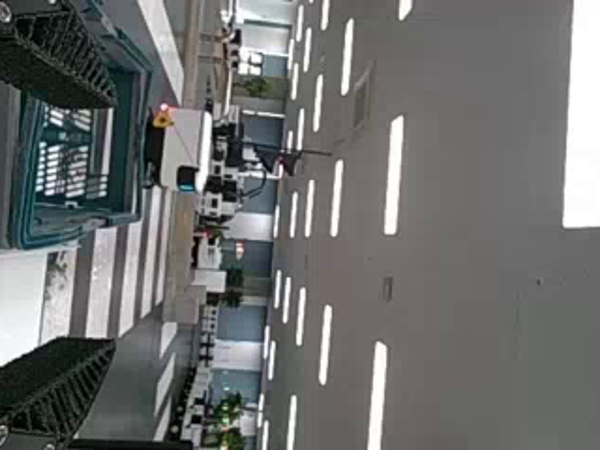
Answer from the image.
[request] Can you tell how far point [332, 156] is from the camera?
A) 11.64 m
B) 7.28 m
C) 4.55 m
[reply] B
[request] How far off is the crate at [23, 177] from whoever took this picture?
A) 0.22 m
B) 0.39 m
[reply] A
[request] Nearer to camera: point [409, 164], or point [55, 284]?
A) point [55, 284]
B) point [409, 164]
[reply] A
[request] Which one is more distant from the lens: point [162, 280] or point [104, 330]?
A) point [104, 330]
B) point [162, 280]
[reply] B
